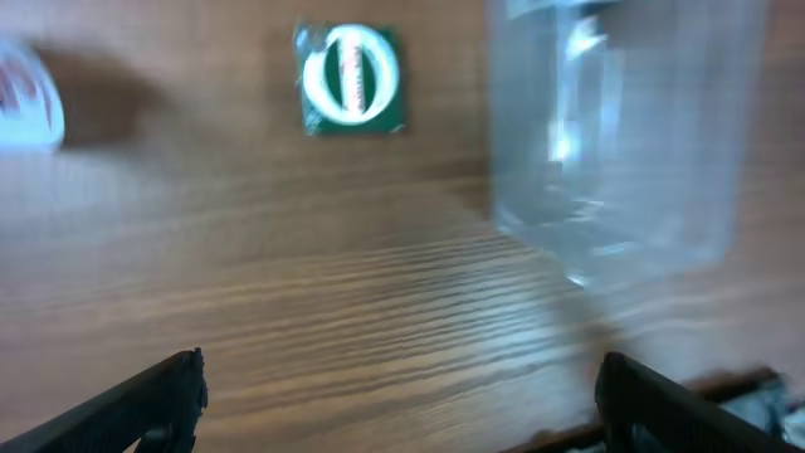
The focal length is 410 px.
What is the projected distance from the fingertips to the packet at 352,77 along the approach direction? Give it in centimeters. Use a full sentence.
For the fingertips to be even with the packet at 352,77, the arm must advance 19.9 cm.

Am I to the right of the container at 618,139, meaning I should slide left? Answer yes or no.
No

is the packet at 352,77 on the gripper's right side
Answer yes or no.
No

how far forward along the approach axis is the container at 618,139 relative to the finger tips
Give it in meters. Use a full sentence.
The approach-axis offset between the TCP and the container at 618,139 is 0.283 m.

